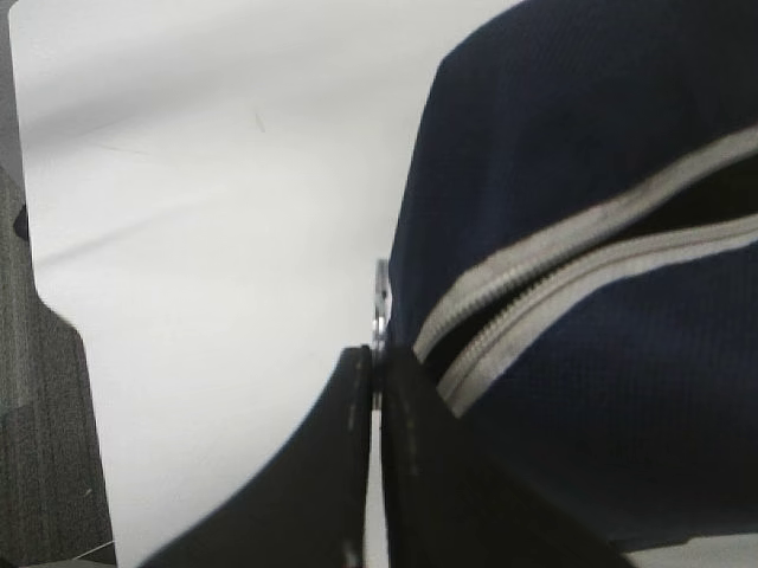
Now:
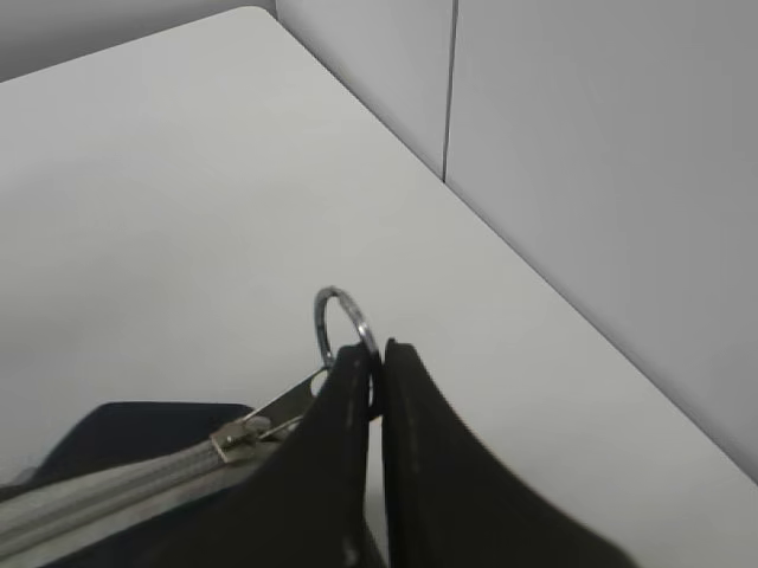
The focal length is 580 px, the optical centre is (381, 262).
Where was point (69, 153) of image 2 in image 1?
out of view
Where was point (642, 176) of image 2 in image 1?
out of view
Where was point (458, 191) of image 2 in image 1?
out of view
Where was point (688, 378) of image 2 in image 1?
out of view
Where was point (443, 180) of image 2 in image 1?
out of view
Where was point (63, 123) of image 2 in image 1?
out of view
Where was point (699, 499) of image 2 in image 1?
out of view
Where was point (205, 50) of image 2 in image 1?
out of view
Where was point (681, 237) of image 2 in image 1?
out of view
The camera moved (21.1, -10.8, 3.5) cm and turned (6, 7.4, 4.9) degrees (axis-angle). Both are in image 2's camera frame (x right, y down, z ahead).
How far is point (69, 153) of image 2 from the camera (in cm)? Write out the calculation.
Same point in image 1: out of view, so can't triangulate
Depth: about 57.6 cm
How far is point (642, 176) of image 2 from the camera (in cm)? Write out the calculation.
Same point in image 1: out of view, so can't triangulate
Depth: about 32.8 cm
